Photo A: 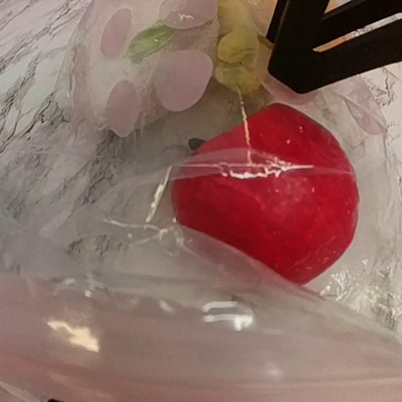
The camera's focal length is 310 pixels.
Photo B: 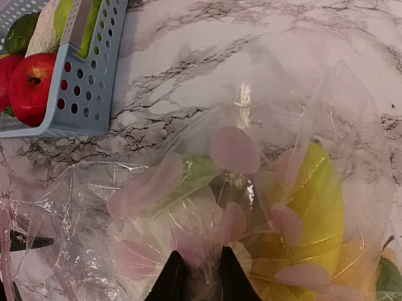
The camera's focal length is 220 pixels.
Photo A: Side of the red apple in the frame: right.
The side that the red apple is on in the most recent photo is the left.
